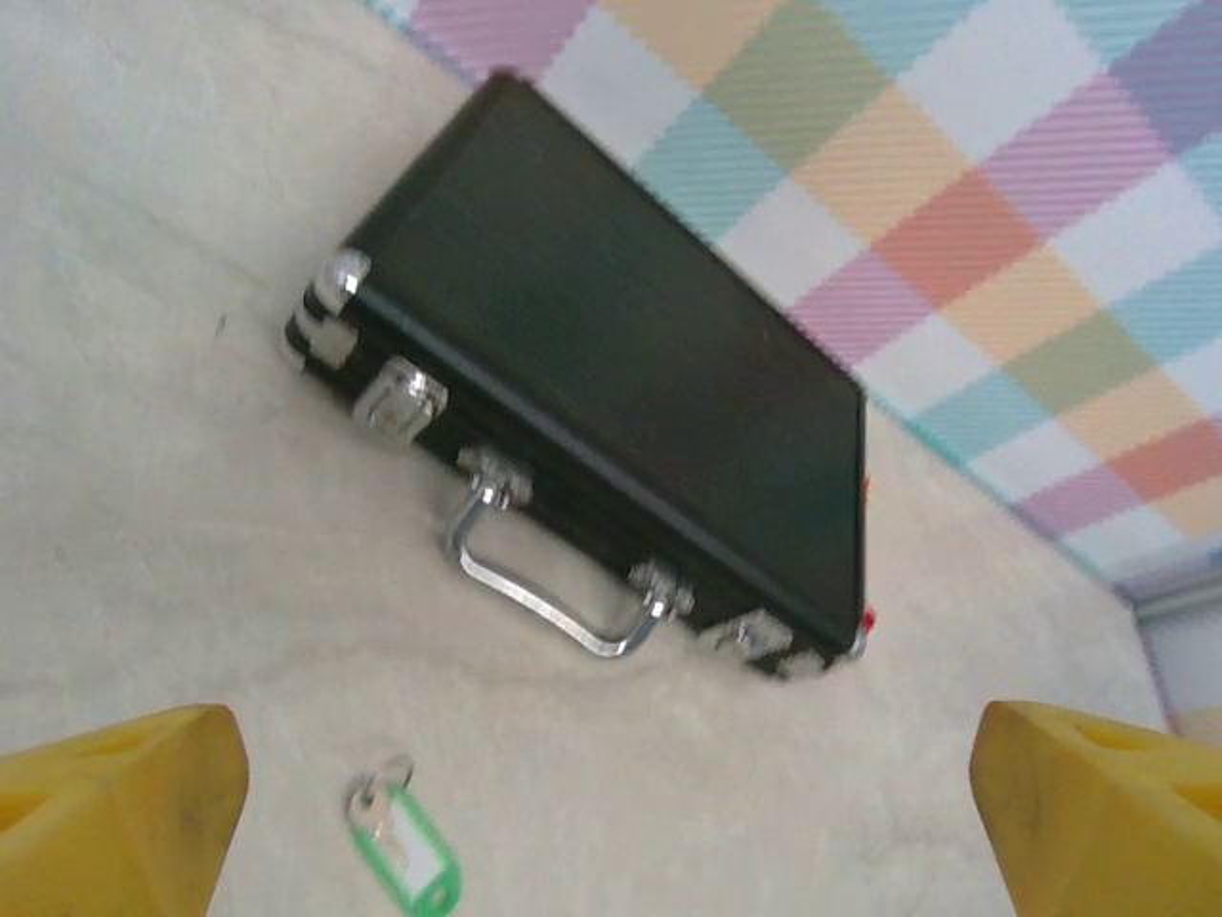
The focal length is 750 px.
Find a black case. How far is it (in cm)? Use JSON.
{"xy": [520, 319], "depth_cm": 31.2}
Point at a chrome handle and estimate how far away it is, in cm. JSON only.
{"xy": [499, 482], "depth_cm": 31.1}
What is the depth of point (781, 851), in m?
0.36
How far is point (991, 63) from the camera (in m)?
0.46
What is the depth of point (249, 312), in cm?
30.9
